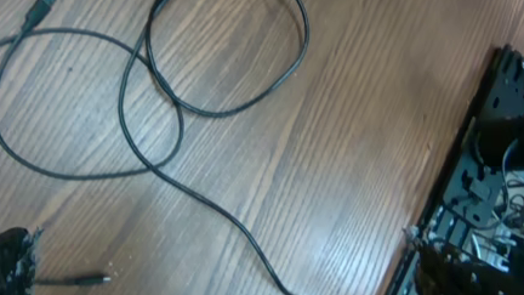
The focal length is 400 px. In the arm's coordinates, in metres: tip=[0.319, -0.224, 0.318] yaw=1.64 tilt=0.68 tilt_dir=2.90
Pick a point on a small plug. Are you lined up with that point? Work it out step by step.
Small plug: pixel (39, 10)
Spot straight below the gripper: (152, 201)
Gap right in the picture ≈ -0.124 m
Gap up in the picture ≈ 0.192 m
Picture right, in the arm's axes = (cos(yaw), sin(yaw)) = (cos(1.64), sin(1.64)) = (-0.069, 0.998)
Picture up, in the arm's axes = (-sin(yaw), cos(yaw)) = (-0.998, -0.069)
Move = gap right × picture right + gap up × picture up = -0.124 × (-0.069, 0.998) + 0.192 × (-0.998, -0.069) = (-0.183, -0.137) m
New position = tip + move = (0.319, -0.224) + (-0.183, -0.137) = (0.136, -0.361) m
Length of the move = √((-0.183)² + (-0.137)²) = 0.229 m
Lined up (within 0.02 m)? 0.229 ≥ 0.02, so no
